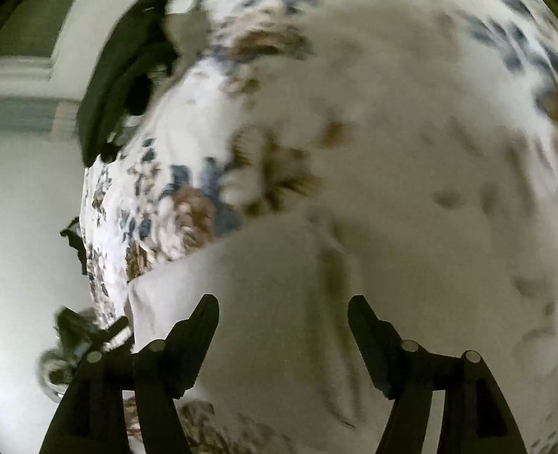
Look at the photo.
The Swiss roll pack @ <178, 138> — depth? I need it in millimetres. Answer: Not in this picture.
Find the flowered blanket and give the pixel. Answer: <417, 139>
